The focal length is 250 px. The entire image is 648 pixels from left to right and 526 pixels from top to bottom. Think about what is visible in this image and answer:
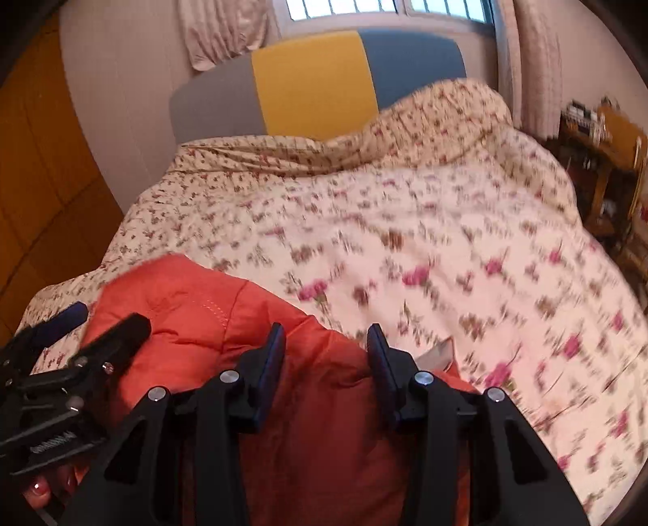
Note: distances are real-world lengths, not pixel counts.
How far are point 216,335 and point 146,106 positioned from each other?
1512 mm

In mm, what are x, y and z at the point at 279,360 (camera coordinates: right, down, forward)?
(-19, 39, 103)

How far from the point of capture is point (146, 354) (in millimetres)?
98

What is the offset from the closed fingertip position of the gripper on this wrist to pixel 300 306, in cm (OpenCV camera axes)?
(-2.4, -0.3, 10.4)

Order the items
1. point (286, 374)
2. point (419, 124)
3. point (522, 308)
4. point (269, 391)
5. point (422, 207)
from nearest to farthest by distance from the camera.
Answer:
point (269, 391) < point (286, 374) < point (522, 308) < point (422, 207) < point (419, 124)

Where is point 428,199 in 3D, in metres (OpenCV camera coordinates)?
(0.188, -0.129, 0.411)

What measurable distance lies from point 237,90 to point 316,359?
92.1 cm

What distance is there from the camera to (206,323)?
0.12m

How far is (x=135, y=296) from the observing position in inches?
4.72

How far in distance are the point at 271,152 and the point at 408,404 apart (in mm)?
824

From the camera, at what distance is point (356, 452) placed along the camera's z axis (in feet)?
0.26

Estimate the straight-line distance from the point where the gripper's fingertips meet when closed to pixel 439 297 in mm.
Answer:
128

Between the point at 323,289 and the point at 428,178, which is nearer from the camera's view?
the point at 323,289

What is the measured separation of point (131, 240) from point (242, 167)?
1.502ft

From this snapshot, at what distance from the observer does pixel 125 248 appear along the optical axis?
48.7cm

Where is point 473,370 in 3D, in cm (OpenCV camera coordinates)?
(11.5, 7.6, 15.5)

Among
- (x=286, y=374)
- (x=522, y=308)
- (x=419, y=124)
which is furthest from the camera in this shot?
(x=419, y=124)

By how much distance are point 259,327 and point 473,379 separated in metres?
0.16

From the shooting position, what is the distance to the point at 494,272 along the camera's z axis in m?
0.21

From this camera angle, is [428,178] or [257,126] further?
[257,126]

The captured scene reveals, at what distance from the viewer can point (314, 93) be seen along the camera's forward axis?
671 millimetres

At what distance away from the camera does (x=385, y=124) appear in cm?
68.7

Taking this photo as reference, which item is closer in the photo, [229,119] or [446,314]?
[446,314]

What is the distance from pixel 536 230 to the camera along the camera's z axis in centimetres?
23.4

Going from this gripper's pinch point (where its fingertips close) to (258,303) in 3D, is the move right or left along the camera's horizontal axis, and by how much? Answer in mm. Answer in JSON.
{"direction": "left", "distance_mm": 39}

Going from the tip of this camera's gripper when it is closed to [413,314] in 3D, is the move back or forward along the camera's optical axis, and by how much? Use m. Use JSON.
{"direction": "forward", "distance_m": 0.072}

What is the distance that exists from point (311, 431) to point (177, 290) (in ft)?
0.35
